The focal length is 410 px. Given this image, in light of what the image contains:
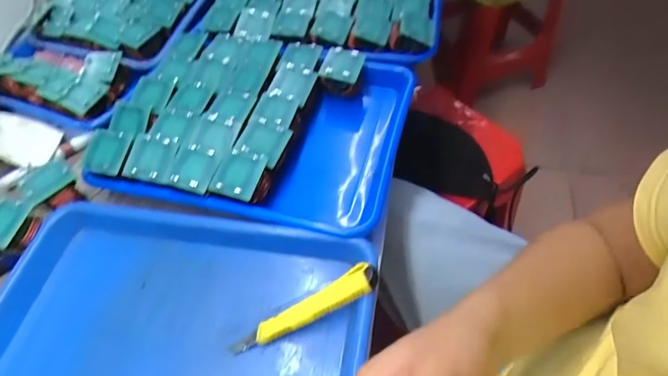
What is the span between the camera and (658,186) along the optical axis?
0.302m

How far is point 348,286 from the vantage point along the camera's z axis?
331 mm

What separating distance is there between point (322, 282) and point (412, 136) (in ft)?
1.458

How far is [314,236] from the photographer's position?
37.2 cm

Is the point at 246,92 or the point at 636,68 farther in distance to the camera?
the point at 636,68

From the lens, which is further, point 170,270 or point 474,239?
point 474,239

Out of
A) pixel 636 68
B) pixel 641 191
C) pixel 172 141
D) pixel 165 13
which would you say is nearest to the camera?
pixel 641 191

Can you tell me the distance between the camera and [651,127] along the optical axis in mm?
1254

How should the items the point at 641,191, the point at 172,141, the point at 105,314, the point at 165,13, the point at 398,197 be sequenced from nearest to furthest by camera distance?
the point at 641,191
the point at 105,314
the point at 172,141
the point at 398,197
the point at 165,13

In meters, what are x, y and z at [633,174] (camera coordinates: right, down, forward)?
(0.953, -0.042, 1.294)

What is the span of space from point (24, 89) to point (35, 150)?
0.126m

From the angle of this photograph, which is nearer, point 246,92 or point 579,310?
point 579,310

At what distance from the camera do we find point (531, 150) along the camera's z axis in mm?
1304

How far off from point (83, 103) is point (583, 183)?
1.384 metres

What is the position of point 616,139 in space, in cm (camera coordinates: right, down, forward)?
(88.1, -15.2, 126.8)

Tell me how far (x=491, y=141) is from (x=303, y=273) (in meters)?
0.536

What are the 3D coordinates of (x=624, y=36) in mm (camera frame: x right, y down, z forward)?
(855, -445, 1193)

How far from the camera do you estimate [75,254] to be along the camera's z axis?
0.393m

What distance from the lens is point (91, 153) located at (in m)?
0.433

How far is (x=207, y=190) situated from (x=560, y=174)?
1251mm

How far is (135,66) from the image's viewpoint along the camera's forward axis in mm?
563

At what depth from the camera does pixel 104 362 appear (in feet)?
1.144

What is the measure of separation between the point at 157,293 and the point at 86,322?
2.61 inches
